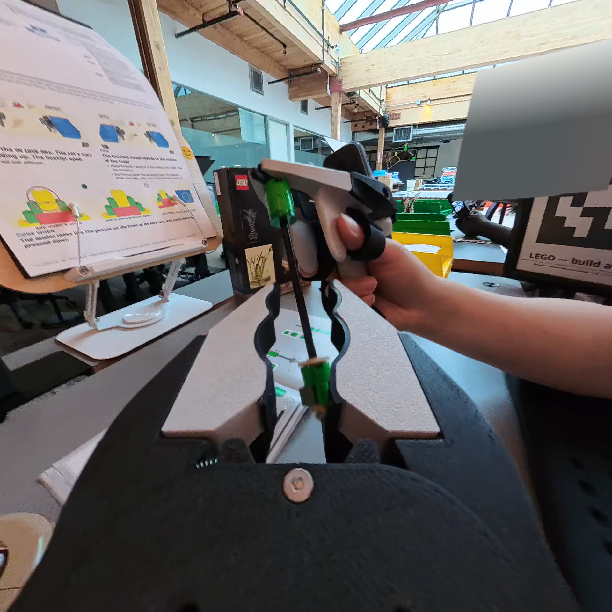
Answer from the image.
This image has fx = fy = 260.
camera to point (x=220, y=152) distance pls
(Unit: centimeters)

497.9 centimeters

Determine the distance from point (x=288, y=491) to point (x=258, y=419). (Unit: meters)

0.023 meters

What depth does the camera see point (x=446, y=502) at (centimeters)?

4.7 centimeters

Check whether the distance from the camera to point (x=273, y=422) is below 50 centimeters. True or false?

true

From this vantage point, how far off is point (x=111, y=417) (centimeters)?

28.9 centimeters

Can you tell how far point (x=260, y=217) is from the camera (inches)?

20.1 inches

